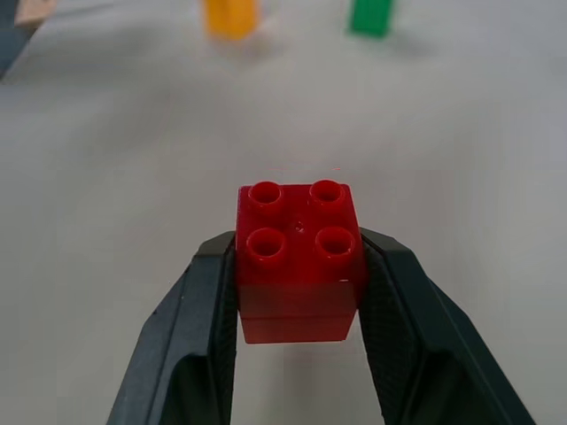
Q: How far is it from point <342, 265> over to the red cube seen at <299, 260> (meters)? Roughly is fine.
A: 0.01m
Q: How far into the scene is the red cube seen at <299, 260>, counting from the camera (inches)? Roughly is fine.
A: 3in
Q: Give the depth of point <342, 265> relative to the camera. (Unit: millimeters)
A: 77mm
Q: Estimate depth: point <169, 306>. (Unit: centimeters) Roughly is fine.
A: 7cm
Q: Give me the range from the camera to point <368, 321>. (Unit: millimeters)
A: 79mm
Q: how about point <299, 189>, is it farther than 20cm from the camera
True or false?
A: false
